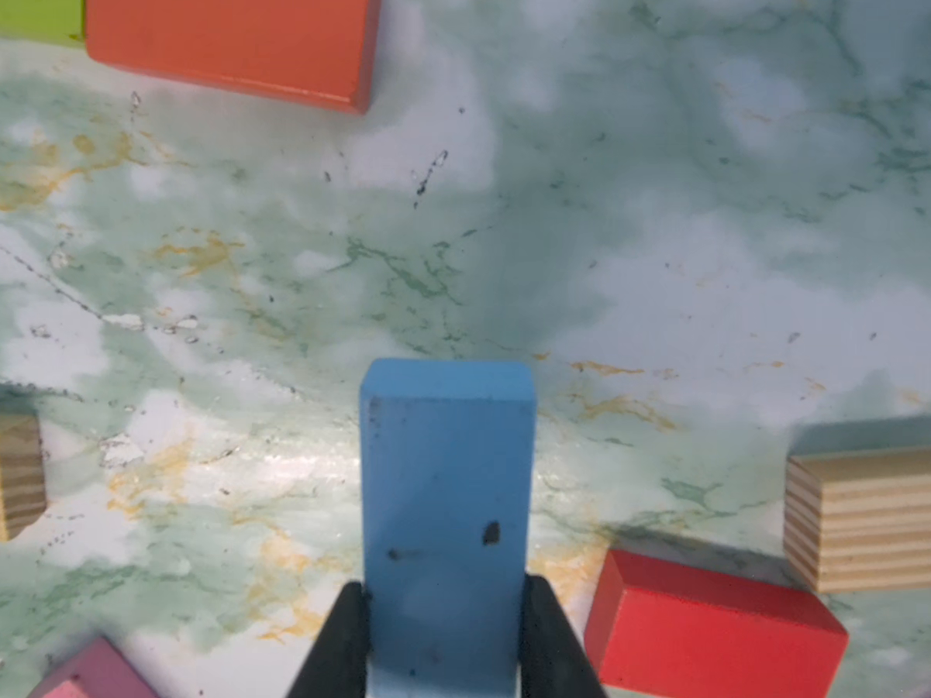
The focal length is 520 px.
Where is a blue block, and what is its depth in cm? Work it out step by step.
Location: (443, 413)
Edge pixels: (363, 531), (526, 535)
Apparent span = √((526 − 363)² + (535 − 531)²) = 163 px
True span ≈ 2.7 cm
Distance from the camera = focal length × true span / apparent span = 520 × 2.7 / 163 = 8.6 cm
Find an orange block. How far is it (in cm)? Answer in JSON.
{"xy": [242, 9], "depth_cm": 11.1}
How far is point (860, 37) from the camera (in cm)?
12.2
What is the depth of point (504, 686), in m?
0.093
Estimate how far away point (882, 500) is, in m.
0.128
